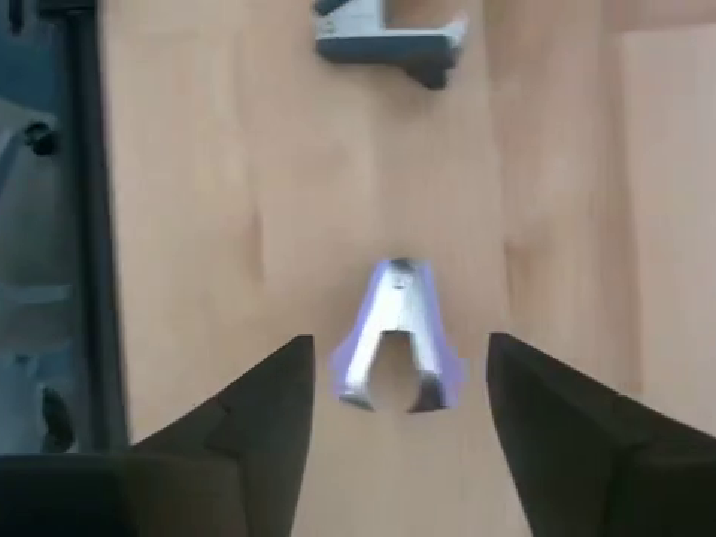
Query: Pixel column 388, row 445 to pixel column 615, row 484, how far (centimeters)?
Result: 13.3 cm
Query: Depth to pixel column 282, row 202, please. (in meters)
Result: 0.188 m
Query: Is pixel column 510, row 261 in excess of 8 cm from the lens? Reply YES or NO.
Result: YES
